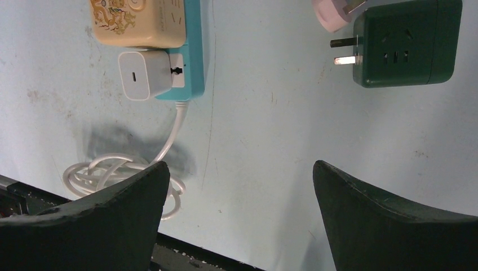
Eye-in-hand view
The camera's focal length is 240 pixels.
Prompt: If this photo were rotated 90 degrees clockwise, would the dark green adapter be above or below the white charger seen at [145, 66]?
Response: Below

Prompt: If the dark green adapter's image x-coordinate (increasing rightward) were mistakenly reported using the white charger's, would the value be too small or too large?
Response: Too small

